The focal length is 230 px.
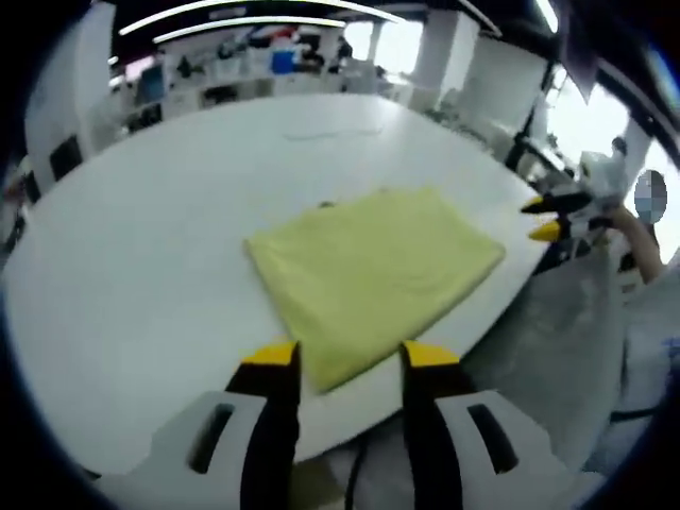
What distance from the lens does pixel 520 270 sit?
324 mm

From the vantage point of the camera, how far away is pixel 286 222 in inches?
12.46

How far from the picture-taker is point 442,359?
3.36 inches

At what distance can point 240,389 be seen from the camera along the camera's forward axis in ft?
0.208

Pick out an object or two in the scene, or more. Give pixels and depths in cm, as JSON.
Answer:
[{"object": "white counter", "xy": [159, 244], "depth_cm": 25.1}, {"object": "yellow garment", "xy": [375, 277], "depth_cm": 27.4}]

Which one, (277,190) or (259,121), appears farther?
(259,121)

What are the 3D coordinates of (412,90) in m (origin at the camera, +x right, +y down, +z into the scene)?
(0.942, -2.322, 2.626)

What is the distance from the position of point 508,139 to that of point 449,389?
244.2cm

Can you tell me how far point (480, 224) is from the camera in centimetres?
39.1

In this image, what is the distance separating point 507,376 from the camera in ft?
0.654

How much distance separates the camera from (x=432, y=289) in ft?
0.892

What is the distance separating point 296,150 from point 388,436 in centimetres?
53.9

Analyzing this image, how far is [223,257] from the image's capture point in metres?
0.261

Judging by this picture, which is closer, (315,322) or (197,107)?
(315,322)

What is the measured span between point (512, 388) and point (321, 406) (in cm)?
23.4

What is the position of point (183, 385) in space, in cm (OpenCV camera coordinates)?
(-16.6, 13.6, 15.0)

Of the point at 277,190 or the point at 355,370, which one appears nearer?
the point at 355,370

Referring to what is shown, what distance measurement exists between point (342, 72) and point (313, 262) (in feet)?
8.990
